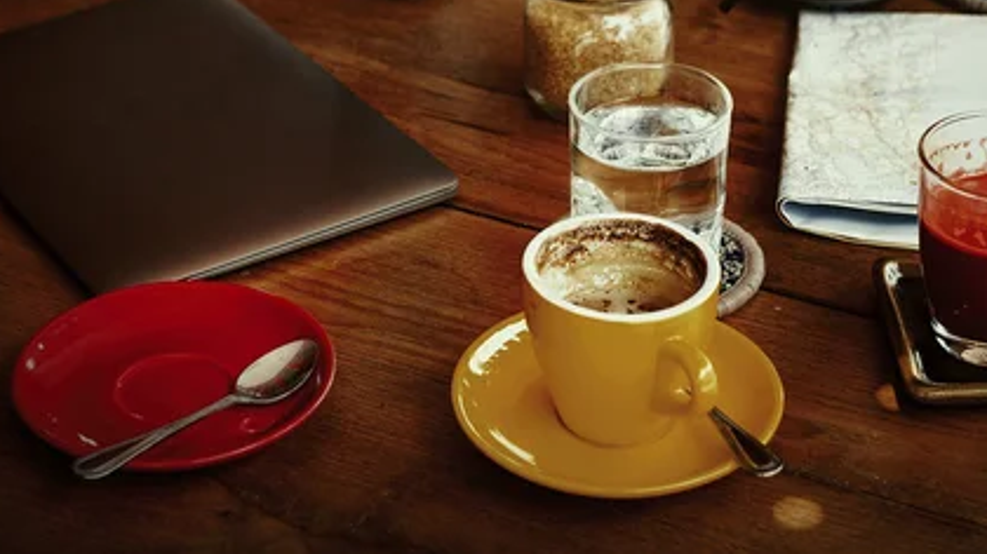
Operator: What length does the teaspoon at pixel (245, 393) have? [m] Round it. Digits only.
Robot: 0.12
Operator: How much does the yellow saucer at pixel (586, 465) measure along its longest side? [m] Round it. Digits only.
Robot: 0.14
Operator: From this photo, how wide is the yellow coffee cup at pixel (623, 322)? [m] Round it. Digits only.
Robot: 0.08
Operator: wondering how long the red saucer at pixel (163, 372) is
[m] Round it. Digits only.
Robot: 0.15
Operator: Give me the depth of the red saucer at pixel (163, 372). [m] Round it. Digits only.
Robot: 1.01
